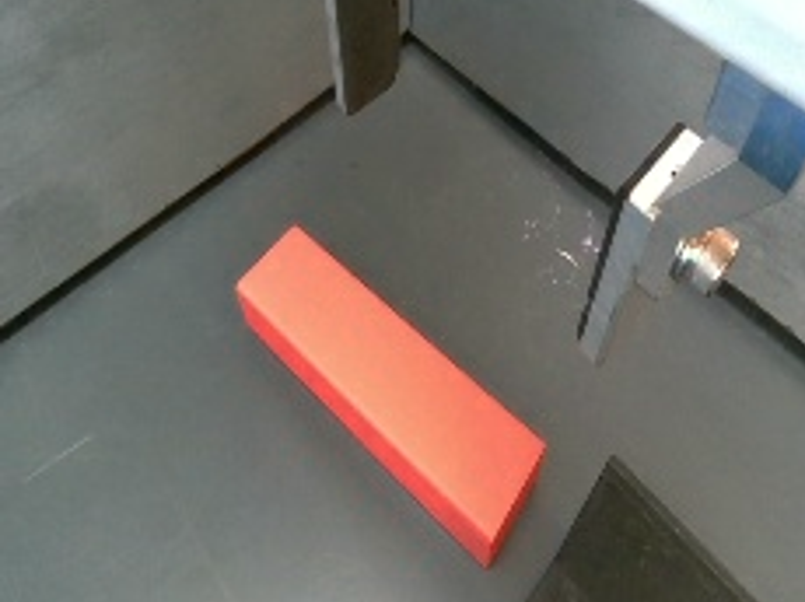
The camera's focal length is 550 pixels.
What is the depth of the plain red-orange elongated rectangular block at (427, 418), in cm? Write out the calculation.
Real size ≈ 15.1 cm
Edges: (265, 256), (517, 508)
Size in pixels = √((517 − 265)² + (508 − 256)²) = 356 px
Distance from the camera = focal length × real size / size in pixels = 550 × 15.1 / 356 = 23.3 cm
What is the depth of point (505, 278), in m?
0.30
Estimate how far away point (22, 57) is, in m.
0.27
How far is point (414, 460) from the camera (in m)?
0.22
